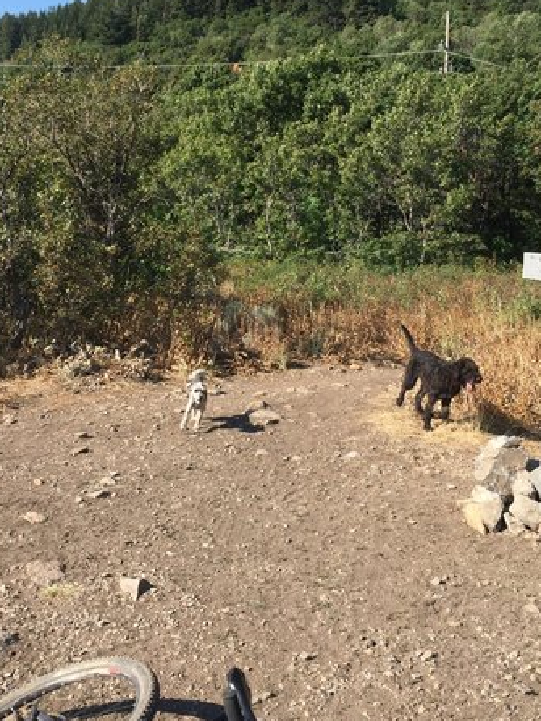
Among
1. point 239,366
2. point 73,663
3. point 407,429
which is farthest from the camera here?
point 239,366

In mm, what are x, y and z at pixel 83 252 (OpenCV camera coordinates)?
(-2168, -1243, 8836)

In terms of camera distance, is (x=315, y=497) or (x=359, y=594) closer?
(x=359, y=594)

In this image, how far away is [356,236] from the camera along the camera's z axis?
17.0 meters

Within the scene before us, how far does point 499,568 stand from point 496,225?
1930cm

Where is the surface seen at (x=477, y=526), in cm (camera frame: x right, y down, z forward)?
(126, 101, 472)

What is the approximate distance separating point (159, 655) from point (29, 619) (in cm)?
72

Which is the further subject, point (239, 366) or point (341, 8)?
point (341, 8)

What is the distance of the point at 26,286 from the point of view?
28.6ft

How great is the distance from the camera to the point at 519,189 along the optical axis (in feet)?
71.5

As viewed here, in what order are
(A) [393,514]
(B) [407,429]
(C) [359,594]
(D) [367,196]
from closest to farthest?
1. (C) [359,594]
2. (A) [393,514]
3. (B) [407,429]
4. (D) [367,196]

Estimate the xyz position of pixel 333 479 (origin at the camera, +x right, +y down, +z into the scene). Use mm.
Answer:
(463, 872, 5681)

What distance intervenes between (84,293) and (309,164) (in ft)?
33.5

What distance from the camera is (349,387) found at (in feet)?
27.3

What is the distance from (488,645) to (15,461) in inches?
152

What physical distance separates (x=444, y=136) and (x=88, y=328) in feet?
33.9

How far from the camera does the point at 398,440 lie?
6464 millimetres

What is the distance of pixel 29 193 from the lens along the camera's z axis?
881 centimetres

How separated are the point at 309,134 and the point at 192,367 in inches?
451

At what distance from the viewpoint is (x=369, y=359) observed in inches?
376

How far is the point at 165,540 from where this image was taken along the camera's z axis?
4.63 meters

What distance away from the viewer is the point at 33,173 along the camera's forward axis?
8.74m

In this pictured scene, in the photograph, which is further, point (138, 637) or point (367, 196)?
point (367, 196)
